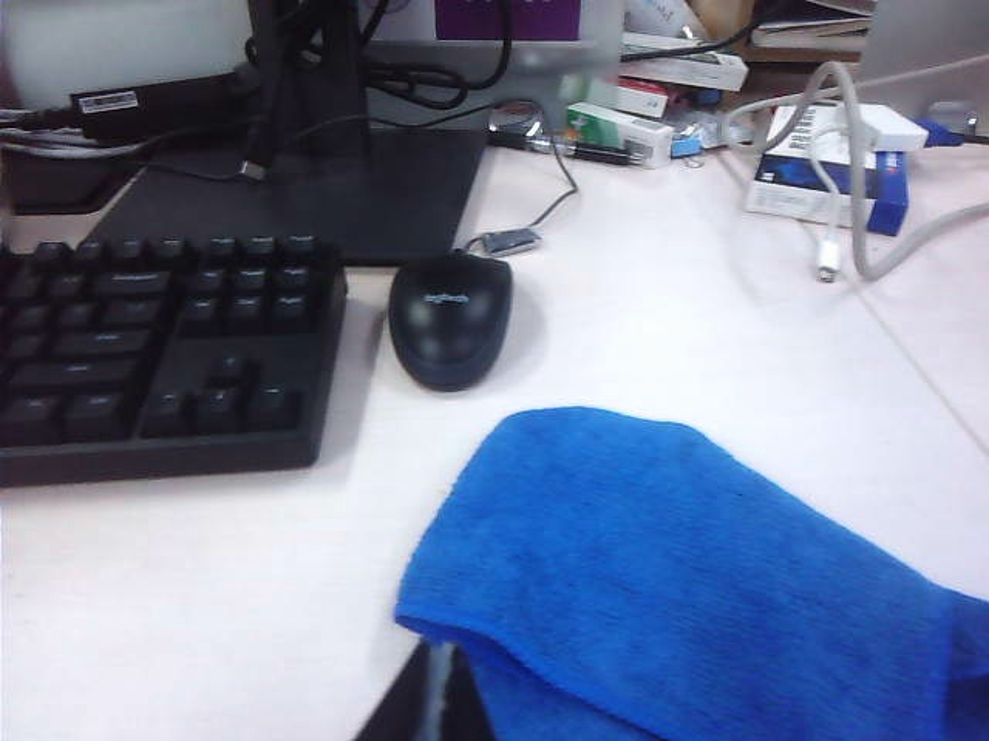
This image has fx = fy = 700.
**Hey, could you tell me where the black mouse sits relative to the gripper camera? Give me x, y, z in centimetres, with the axes defined as x right, y down, z forward.**
-2.6, -2.5, 31.9

**Relative to the camera, what is the 3D location of the rag? Give three values in centimetres along the axes x right, y down, z forward.**
5.9, 6.3, 22.0

